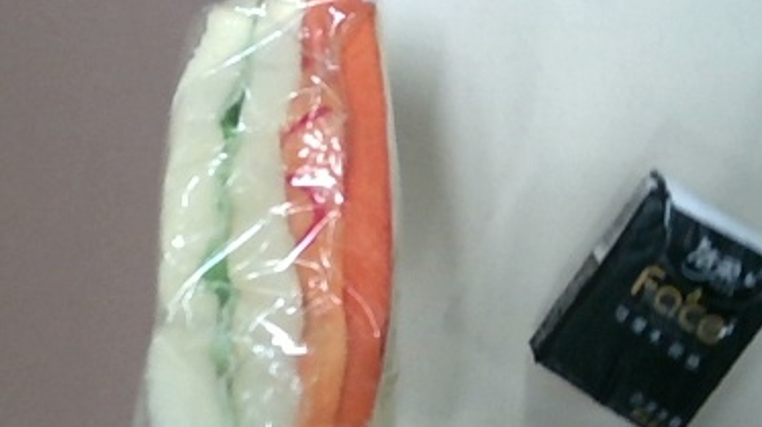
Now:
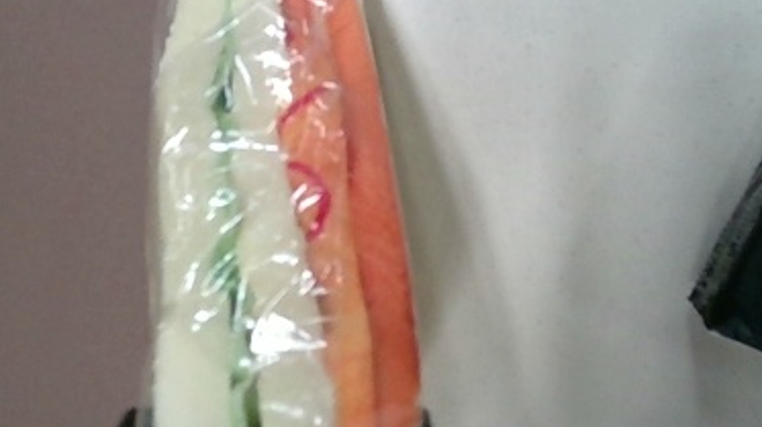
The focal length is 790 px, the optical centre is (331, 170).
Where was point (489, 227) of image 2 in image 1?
[401, 273]
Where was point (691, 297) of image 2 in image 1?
[530, 341]
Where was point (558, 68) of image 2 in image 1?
[466, 170]
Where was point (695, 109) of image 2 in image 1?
[552, 214]
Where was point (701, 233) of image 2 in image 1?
[543, 298]
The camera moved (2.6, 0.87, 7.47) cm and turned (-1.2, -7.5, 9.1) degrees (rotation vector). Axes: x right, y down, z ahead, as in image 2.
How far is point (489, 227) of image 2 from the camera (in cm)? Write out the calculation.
Same point in image 1: (401, 273)
Lens distortion: small
With the camera's turn undone = (401, 273) rotated by (1.2, 7.5, -9.1) degrees = (521, 237)
Shift in x = 521 - 489 = 32 px
Pixels from centre = 521 - 331 = 190 px
Depth = (focal length * move right - pixels from centre * move ahead) / shift = (790 * 2.6 - 190 * 7.47) / 32 = (2054 - 1419.3) / 32 = 634.7 / 32 = 19.8 cm
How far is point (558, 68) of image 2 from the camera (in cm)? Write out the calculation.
Same point in image 1: (466, 170)
Lens distortion: small
With the camera's turn undone = (466, 170) rotated by (1.2, 7.5, -9.1) degrees = (572, 123)
Shift in y = 123 - 68 = 55 px
Pixels from centre = 123 - 170 = -47 px
Depth = (focal length * move down - pixels from centre * move ahead) / shift = (790 * 0.87 - (-47) * 7.47) / 55 = (687.3 - (-351.09)) / 55 = 1038.39 / 55 = 18.9 cm
